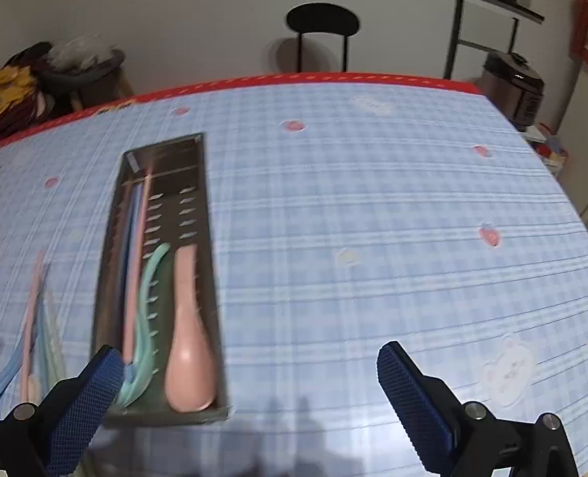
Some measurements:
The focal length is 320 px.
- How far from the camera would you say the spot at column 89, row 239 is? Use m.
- 0.284 m.
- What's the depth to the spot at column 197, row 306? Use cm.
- 22.4 cm.
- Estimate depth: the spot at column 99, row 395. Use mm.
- 77 mm.
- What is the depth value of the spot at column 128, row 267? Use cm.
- 24.8 cm.
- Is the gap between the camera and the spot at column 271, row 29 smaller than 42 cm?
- Nope.
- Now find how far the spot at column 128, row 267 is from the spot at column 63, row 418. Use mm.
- 214 mm.
